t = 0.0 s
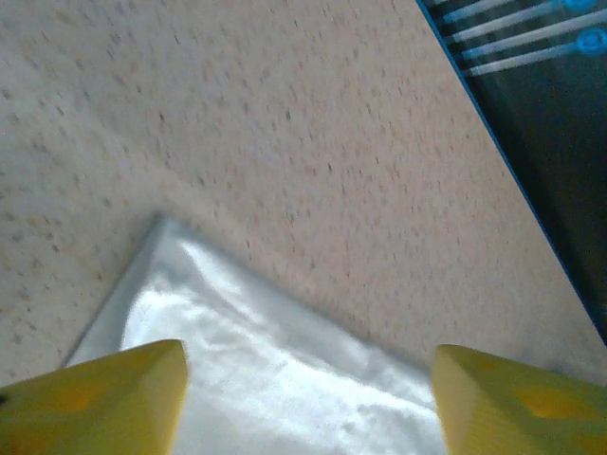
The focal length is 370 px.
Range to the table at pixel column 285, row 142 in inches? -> Estimated at 9 in.
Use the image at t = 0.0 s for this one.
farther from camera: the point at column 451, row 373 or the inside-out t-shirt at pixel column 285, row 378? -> The inside-out t-shirt at pixel column 285, row 378, I'd say.
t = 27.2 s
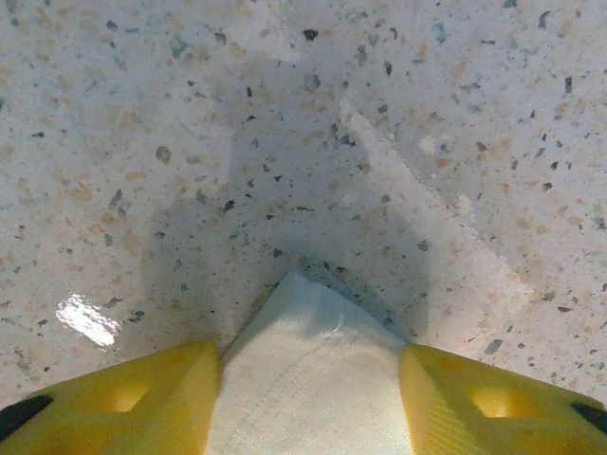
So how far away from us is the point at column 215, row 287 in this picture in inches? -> Close to 4 in.
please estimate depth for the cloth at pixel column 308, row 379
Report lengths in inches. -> Approximately 4 in.
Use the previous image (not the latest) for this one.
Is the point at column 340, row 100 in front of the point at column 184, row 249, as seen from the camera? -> no
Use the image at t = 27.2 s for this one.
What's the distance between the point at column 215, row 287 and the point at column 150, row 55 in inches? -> Roughly 2 in.
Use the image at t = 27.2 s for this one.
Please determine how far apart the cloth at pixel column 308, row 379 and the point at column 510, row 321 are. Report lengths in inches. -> approx 2 in
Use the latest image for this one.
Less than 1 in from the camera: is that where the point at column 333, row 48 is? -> no
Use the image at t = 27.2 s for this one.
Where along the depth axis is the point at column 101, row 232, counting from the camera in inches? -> Looks like 3 in.
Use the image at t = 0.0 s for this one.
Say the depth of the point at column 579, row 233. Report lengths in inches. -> 18 in, roughly.
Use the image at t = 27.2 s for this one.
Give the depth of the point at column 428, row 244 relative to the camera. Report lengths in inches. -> Estimated at 4 in.
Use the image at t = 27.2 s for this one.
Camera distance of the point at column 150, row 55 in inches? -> 3 in.
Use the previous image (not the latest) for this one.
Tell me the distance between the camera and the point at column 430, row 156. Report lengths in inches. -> 12 in, roughly.
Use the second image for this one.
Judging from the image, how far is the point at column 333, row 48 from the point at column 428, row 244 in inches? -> That's roughly 2 in.
